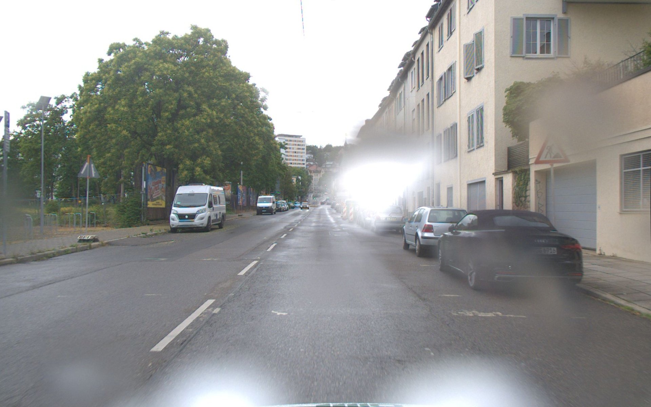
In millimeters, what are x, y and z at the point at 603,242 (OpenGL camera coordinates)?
(7339, -1081, -14741)

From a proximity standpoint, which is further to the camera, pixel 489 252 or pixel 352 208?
pixel 352 208

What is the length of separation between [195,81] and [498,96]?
22.9 m

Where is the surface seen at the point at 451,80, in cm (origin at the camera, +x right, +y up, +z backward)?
(718, 685, -3274)

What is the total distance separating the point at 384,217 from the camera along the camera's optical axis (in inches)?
1111

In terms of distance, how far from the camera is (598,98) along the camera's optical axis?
49.1ft

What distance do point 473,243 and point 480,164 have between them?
1769 centimetres

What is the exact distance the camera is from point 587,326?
6.98 metres

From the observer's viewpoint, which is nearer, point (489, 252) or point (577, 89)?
point (489, 252)

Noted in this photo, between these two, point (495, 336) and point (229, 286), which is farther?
point (229, 286)

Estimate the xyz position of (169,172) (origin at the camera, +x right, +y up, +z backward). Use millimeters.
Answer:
(-11155, 1852, -37796)

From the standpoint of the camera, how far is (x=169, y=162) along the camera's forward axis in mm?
37796

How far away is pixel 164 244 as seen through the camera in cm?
2003

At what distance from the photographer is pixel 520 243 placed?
29.8 ft

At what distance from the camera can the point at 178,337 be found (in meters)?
6.26

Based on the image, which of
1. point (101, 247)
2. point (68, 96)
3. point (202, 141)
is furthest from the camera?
point (68, 96)

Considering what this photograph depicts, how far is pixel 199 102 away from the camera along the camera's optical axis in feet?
116

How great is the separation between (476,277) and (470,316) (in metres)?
2.61

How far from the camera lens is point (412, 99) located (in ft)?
149

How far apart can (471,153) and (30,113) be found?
65689 mm

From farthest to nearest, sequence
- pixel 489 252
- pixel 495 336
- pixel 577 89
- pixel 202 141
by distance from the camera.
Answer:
pixel 202 141
pixel 577 89
pixel 489 252
pixel 495 336

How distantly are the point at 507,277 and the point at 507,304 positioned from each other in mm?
756

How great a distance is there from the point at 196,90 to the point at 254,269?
82.5 feet
